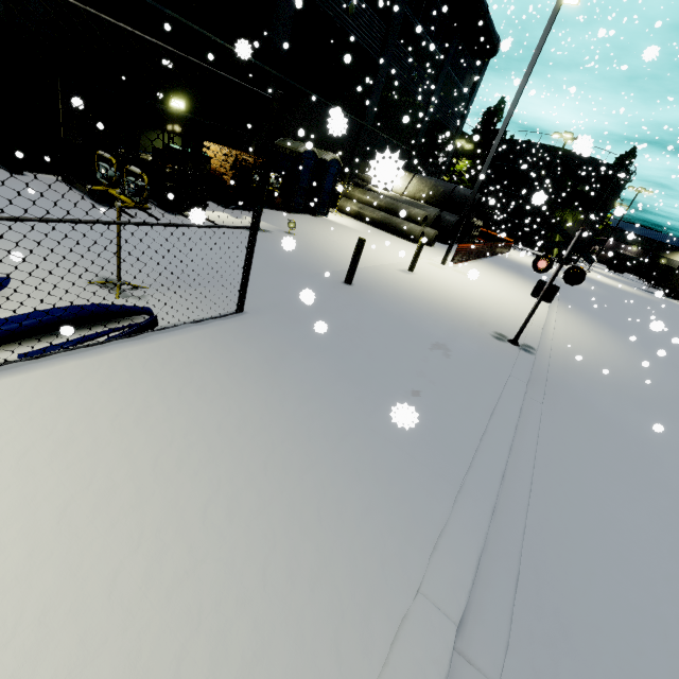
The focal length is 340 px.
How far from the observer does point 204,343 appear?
4.48 meters

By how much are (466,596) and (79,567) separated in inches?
105

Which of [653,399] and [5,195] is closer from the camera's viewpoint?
[5,195]

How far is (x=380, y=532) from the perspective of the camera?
2.86m

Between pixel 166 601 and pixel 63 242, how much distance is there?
6730 mm

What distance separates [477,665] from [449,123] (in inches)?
1403

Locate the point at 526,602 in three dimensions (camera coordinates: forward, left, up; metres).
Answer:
(3.00, -1.65, -2.32)

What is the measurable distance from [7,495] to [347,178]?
22356mm

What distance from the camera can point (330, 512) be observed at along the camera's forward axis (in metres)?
2.89

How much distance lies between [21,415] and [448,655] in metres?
3.69

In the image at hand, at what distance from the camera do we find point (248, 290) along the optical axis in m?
6.47

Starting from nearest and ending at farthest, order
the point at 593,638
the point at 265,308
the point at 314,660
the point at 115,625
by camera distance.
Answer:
the point at 115,625
the point at 314,660
the point at 593,638
the point at 265,308

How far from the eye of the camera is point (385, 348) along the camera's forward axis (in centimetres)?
600

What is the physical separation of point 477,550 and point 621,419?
6150 mm

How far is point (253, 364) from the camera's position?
14.4 feet

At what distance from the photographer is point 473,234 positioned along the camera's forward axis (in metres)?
30.9

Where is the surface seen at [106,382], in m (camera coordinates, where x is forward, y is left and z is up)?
(3.42, 2.35, -0.43)

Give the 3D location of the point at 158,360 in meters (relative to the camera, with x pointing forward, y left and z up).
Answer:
(3.95, 2.10, -0.24)

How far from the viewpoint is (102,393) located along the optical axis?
3.27m

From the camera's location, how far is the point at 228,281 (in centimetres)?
690

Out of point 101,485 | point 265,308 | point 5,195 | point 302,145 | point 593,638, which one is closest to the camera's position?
point 101,485

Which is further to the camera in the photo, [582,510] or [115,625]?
[582,510]

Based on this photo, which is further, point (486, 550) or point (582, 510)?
point (582, 510)
